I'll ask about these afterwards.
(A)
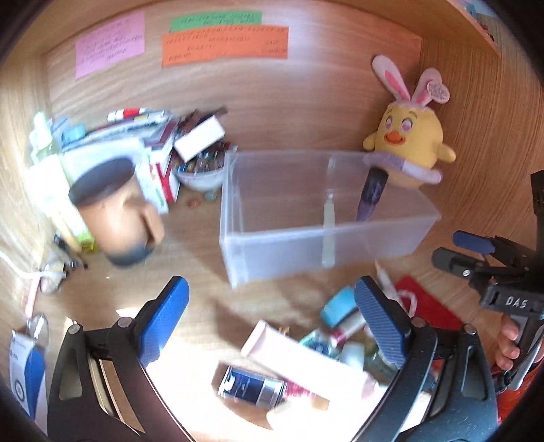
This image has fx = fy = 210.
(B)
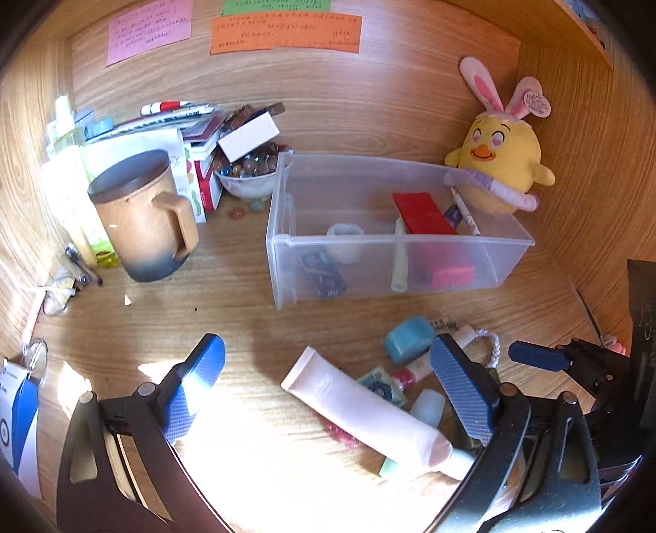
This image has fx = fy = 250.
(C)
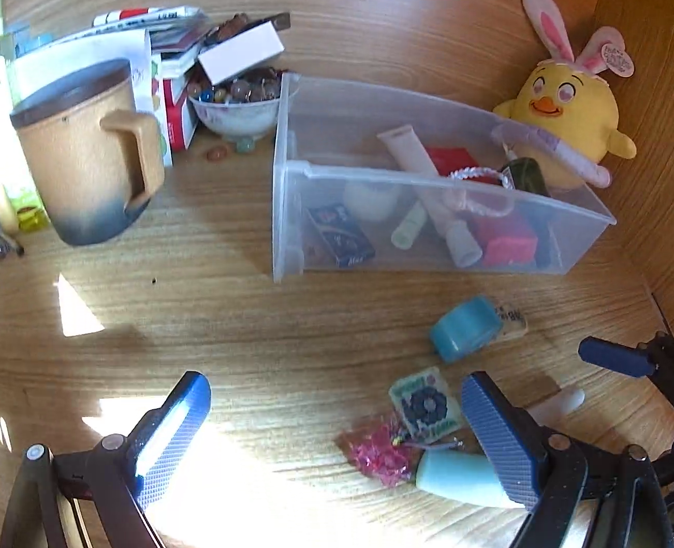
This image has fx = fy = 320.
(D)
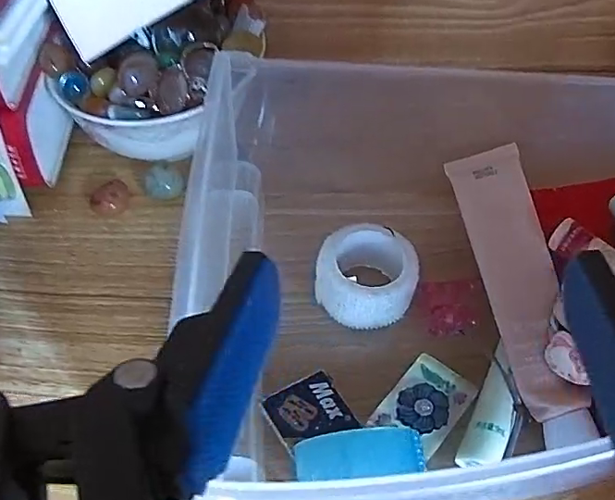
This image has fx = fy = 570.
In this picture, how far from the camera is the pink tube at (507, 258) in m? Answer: 0.218
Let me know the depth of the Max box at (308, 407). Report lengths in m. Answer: 0.199
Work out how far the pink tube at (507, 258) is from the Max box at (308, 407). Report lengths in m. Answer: 0.097
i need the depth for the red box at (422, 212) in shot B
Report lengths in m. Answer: 0.278
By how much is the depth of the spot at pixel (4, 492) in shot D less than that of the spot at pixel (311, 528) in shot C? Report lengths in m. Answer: 0.035
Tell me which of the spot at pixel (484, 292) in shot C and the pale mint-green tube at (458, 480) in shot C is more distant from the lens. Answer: spot at pixel (484, 292) in shot C
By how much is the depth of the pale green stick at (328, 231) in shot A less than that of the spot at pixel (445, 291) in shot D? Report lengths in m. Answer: 0.056
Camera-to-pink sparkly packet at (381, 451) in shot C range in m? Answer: 0.127
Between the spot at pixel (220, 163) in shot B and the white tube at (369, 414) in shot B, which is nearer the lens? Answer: white tube at (369, 414) in shot B
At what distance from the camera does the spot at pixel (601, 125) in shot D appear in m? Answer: 0.234
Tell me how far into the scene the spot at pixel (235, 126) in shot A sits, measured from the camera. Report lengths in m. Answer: 0.348
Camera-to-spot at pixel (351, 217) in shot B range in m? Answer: 0.316
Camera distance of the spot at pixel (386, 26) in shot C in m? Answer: 0.282
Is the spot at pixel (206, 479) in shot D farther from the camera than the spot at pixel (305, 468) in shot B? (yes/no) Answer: no
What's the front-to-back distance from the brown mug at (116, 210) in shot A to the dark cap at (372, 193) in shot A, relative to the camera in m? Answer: 0.071
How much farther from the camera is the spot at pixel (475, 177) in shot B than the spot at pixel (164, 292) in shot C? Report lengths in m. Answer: 0.132
